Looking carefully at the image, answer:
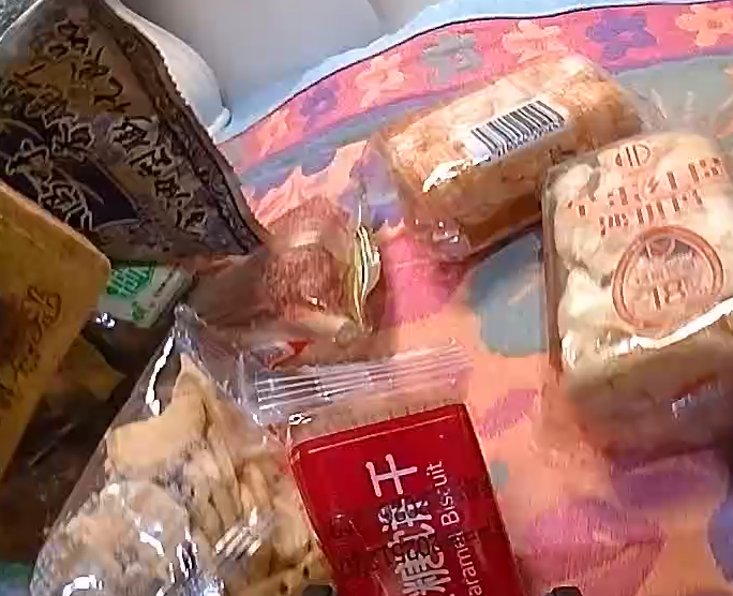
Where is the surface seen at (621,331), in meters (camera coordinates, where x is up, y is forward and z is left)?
(-0.005, 0.121, -0.049)

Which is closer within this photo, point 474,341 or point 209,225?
point 474,341

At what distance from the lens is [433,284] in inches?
8.49

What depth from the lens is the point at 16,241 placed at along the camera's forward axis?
5.76 inches

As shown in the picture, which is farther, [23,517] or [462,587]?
[23,517]

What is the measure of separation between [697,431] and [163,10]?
52.5 cm

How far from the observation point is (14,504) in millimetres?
186

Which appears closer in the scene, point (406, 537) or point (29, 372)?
point (406, 537)

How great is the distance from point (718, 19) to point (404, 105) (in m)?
0.14

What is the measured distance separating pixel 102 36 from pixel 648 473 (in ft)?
0.57

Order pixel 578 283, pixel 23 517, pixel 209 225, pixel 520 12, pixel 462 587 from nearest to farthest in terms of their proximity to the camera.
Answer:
pixel 462 587, pixel 578 283, pixel 23 517, pixel 209 225, pixel 520 12

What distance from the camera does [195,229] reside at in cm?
22.0

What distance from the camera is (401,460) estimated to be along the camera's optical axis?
0.12 metres

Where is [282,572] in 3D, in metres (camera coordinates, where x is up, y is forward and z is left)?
(-0.053, 0.121, 0.017)

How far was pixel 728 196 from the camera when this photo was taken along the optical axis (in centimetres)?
12.8

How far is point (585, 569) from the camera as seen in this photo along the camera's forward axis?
0.12 meters

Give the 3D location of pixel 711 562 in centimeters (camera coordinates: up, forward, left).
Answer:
(-5.0, 10.8, -6.7)

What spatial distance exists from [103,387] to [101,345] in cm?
1.5

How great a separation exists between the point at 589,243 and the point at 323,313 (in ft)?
0.27

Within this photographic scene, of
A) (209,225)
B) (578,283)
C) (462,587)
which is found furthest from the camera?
(209,225)

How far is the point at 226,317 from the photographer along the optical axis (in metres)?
0.21

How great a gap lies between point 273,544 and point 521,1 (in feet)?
0.88

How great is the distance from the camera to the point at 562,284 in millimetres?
141
